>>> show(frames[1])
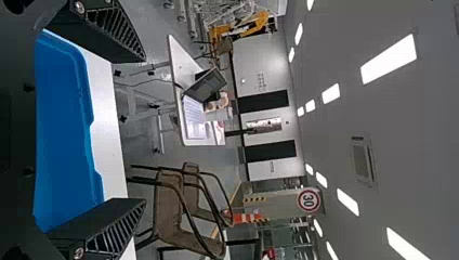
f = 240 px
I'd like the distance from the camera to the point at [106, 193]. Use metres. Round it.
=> About 0.5m.
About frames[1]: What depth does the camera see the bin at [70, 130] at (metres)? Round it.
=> About 0.4m.
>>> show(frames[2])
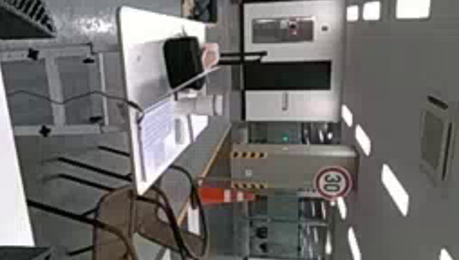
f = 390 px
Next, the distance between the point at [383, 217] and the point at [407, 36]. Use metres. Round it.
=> About 2.7m.
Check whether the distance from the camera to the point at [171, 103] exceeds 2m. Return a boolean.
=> False
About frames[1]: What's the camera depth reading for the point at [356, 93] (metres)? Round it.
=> About 4.0m.
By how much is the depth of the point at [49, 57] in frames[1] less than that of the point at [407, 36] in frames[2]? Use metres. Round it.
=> 4.9m.
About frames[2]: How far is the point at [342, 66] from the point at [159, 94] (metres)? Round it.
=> About 8.9m.
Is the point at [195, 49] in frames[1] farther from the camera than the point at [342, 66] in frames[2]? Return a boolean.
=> False
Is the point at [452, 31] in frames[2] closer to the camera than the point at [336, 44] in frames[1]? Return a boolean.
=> True
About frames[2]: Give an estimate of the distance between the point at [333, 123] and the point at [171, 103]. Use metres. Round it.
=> About 9.1m.
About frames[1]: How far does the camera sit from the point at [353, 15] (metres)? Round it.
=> About 3.6m.
